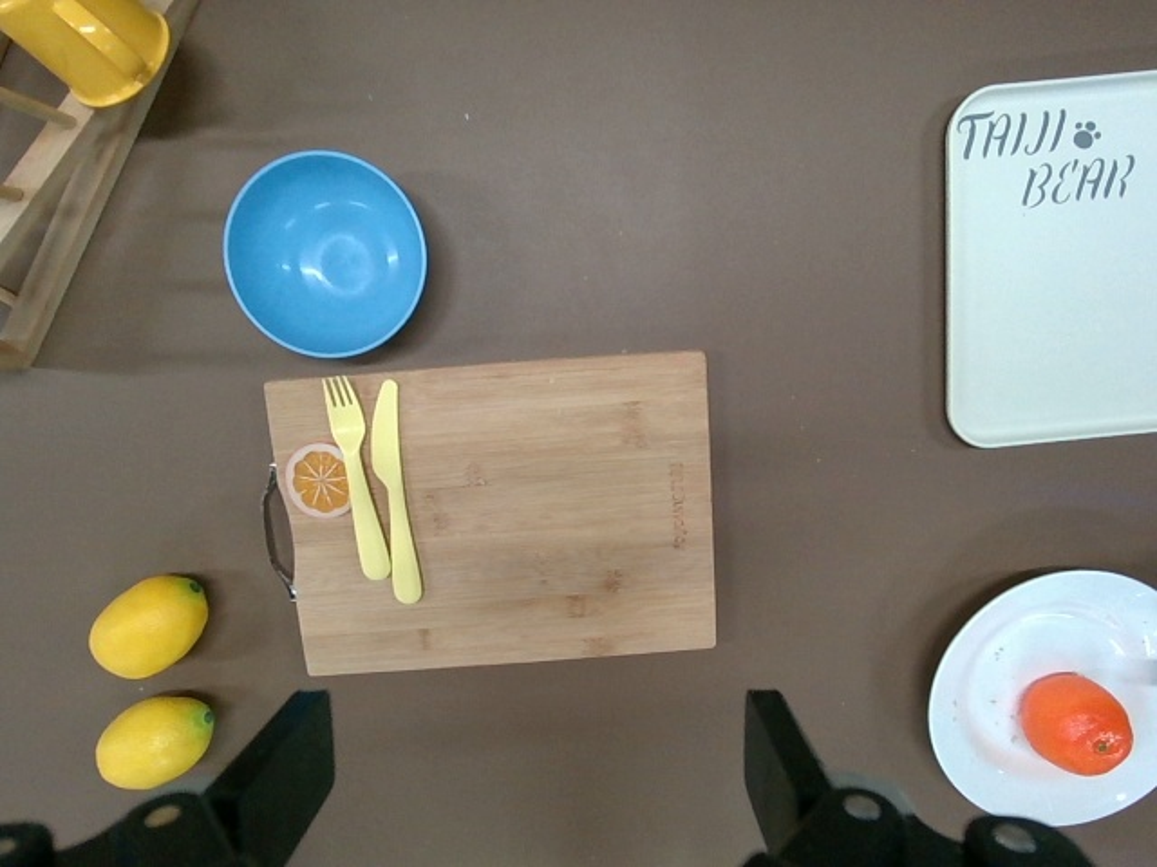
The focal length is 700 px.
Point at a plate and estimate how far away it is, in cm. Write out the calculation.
Position in the image: (1051, 161)
Endpoints: (1051, 82), (1051, 439)
Size in the image = 439 - 82 = 357 px
Real size ≈ 26.6 cm
Distance from the camera = focal length · real size / size in the image = 700 · 26.6 / 357 = 52.2 cm
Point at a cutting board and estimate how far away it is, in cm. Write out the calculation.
Position in the image: (561, 474)
Endpoints: (289, 527), (709, 499)
Size in the image = √((709 - 289)² + (527 - 499)²) = 421 px
Real size ≈ 32.5 cm
Distance from the camera = focal length · real size / size in the image = 700 · 32.5 / 421 = 54.0 cm
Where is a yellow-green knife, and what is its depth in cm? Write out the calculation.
Position in the image: (387, 434)
Endpoints: (380, 389), (406, 601)
Size in the image = √((406 - 380)² + (601 - 389)²) = 214 px
Real size ≈ 16.5 cm
Distance from the camera = focal length · real size / size in the image = 700 · 16.5 / 214 = 54.0 cm
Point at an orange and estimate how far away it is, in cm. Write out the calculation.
Position in the image: (1074, 721)
Endpoints: (1042, 756), (1107, 691)
Size in the image = √((1107 - 1042)² + (756 - 691)²) = 92 px
Real size ≈ 7.2 cm
Distance from the camera = focal length · real size / size in the image = 700 · 7.2 / 92 = 54.8 cm
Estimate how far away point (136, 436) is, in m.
0.54
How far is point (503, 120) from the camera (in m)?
0.51
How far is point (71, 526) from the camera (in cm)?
54.7
